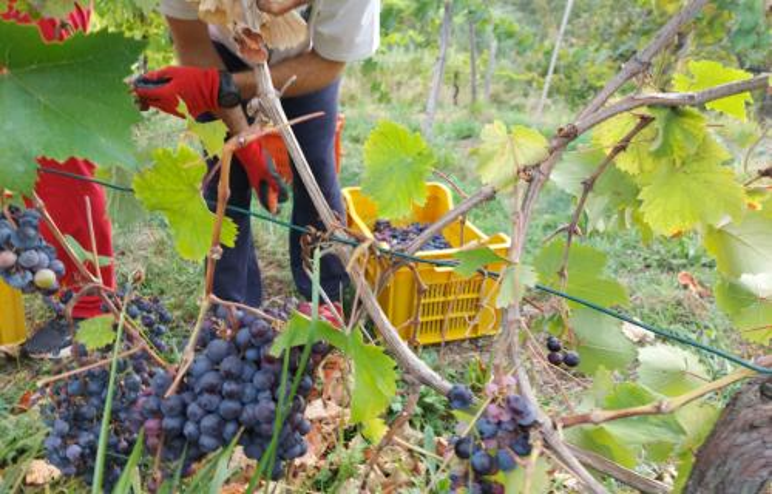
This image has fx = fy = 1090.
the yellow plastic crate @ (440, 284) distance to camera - 2.88 m
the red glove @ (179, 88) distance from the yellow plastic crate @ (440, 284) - 0.87 m
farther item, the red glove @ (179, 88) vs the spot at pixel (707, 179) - the red glove @ (179, 88)
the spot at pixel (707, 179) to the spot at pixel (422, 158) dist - 0.46 m
